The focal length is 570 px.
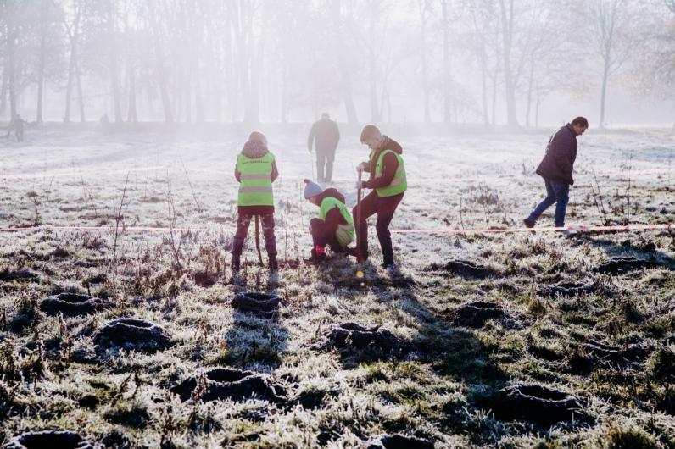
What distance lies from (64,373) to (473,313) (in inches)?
147

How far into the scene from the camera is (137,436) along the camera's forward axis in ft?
10.9

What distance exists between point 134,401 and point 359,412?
149cm

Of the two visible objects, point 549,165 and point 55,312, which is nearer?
point 55,312

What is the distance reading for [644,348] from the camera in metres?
4.77

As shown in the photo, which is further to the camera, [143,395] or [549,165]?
[549,165]

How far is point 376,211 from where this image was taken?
8117 millimetres

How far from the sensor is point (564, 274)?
7.16 m

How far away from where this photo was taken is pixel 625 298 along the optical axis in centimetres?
596

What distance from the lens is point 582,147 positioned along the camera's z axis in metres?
27.5

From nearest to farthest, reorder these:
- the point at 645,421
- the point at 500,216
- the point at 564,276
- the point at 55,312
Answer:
the point at 645,421 → the point at 55,312 → the point at 564,276 → the point at 500,216

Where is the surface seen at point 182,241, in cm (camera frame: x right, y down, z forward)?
(-251, 27, 919)

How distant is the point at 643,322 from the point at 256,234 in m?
4.89

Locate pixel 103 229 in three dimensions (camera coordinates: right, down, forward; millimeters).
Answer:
(-4092, 81, 9875)

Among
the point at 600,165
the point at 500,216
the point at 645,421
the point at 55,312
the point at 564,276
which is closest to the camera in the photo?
the point at 645,421

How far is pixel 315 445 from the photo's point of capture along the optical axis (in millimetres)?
3293

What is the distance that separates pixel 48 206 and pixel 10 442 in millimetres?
10156

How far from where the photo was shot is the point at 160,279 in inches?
264

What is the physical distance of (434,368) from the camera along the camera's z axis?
4555mm

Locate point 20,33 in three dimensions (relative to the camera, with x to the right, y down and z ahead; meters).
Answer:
(-22.83, -13.78, 40.78)

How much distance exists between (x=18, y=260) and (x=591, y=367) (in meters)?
6.78

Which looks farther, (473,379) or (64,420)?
(473,379)

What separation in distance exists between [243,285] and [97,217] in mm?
5661
